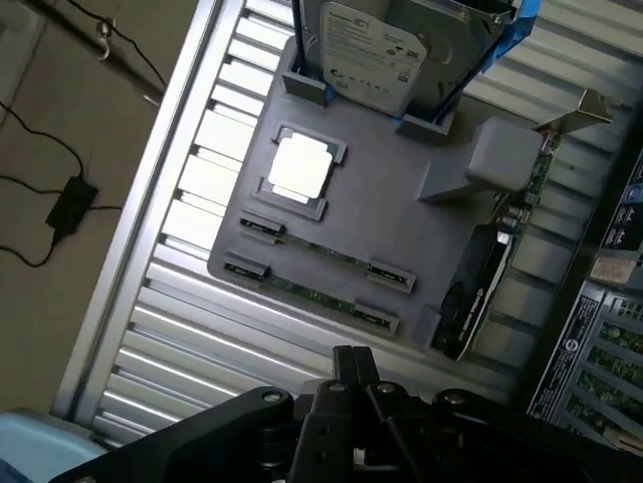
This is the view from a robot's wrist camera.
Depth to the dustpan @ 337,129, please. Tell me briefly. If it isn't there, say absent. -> absent
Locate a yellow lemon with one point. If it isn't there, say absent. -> absent
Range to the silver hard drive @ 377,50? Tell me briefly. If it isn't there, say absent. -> Somewhere near 225 mm.
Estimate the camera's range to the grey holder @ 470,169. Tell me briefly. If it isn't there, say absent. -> Depth: 186 mm.
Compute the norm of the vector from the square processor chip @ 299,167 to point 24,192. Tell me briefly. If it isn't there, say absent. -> The distance is about 1215 mm.
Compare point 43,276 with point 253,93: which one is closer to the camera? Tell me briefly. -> Point 253,93, I think.
